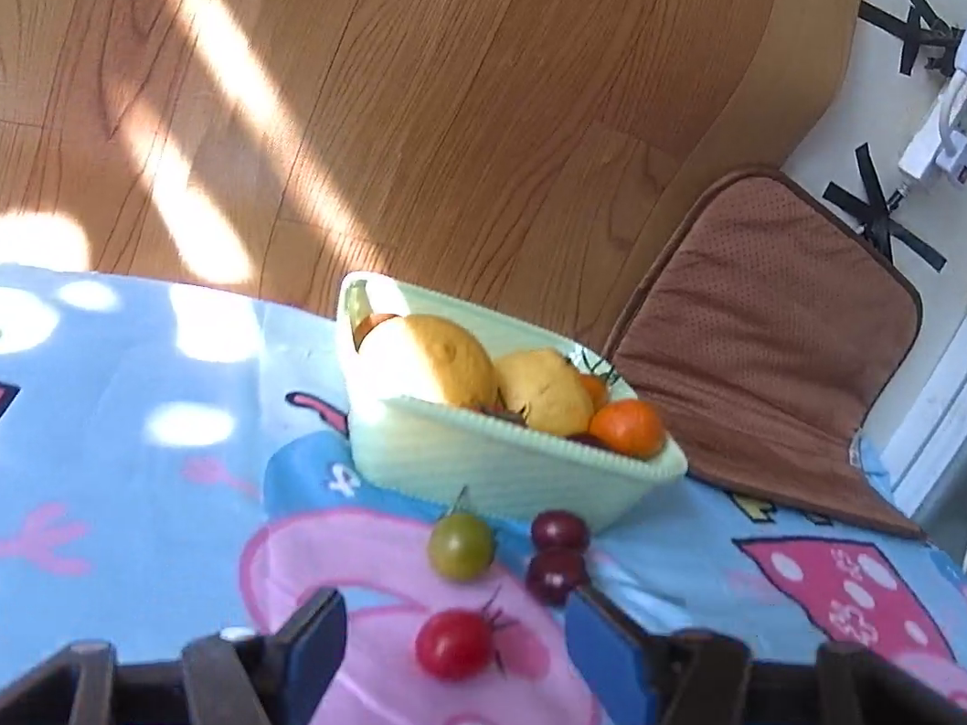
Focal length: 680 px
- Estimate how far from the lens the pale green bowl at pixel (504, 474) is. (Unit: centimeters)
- 29.6cm.
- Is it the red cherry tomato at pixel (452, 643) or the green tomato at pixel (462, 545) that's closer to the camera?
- The red cherry tomato.
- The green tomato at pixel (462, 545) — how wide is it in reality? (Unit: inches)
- 1.0in.
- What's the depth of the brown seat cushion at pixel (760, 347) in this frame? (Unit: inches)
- 23.1in.
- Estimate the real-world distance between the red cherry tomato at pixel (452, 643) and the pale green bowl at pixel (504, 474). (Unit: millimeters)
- 99mm.
